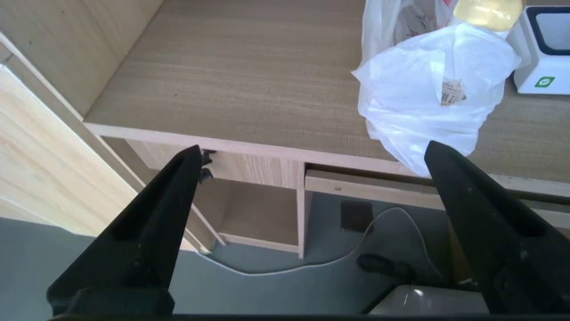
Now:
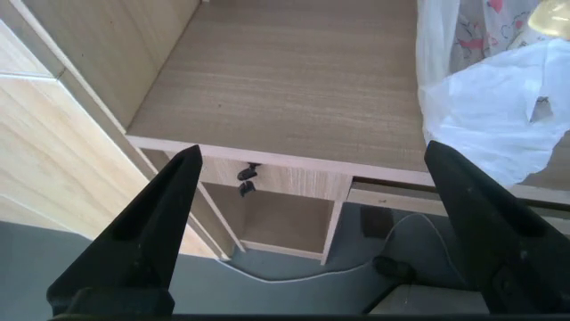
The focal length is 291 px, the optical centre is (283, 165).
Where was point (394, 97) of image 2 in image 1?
[344, 86]
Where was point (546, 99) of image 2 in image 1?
[459, 83]
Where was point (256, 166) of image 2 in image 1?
[211, 153]
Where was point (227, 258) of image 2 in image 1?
[207, 251]
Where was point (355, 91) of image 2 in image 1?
[307, 80]
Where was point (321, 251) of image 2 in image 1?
[296, 244]
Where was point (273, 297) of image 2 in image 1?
[252, 289]
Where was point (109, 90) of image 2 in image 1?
[62, 78]
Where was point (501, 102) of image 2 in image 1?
[415, 84]
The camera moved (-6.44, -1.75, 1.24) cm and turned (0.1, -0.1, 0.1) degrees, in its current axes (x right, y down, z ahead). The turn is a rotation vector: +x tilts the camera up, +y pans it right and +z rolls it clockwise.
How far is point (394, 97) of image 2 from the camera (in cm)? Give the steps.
Match in image 1: (344, 86)
Lens distortion: small
Without the rotation = (344, 86) rotated by (-0.1, 0.1, -0.1) degrees = (344, 86)
Disparity in x = 344 - 394 = -50 px
Pixels from centre = 344 - 283 = 61 px
Depth = (focal length · move right - pixels from centre · move ahead) / disparity = (291 · (-6.44) - 61 · 1.24) / (-50) = (-1874.04 - 75.64) / (-50) = -1949.68 / (-50) = 39.0 cm
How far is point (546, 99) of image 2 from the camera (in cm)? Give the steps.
Match in image 1: (459, 83)
Lens distortion: small
Without the rotation = (459, 83) rotated by (-0.1, 0.1, -0.1) degrees = (459, 83)
Disparity in x = 459 - 546 = -87 px
Pixels from centre = 459 - 283 = 176 px
Depth = (focal length · move right - pixels from centre · move ahead) / disparity = (291 · (-6.44) - 176 · 1.24) / (-87) = (-1874.04 - 218.24) / (-87) = -2092.28 / (-87) = 24.0 cm
